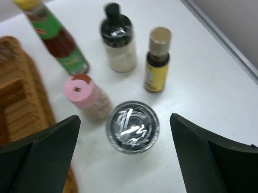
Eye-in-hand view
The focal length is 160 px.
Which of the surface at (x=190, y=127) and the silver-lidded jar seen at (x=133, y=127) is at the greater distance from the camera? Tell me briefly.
The silver-lidded jar seen at (x=133, y=127), it's more distant.

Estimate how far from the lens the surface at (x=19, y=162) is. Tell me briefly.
I'd say 69 millimetres.

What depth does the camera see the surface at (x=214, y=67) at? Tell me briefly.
345 millimetres.

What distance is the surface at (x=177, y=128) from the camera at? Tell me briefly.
125 millimetres, roughly.

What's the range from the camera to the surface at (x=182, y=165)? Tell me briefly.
Approximately 116 millimetres.

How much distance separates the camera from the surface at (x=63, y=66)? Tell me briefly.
It's roughly 315 millimetres from the lens.

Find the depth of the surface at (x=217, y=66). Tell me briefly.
I'd estimate 345 millimetres.

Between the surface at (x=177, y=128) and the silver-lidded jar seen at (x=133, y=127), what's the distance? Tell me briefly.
Around 68 millimetres, point to point.

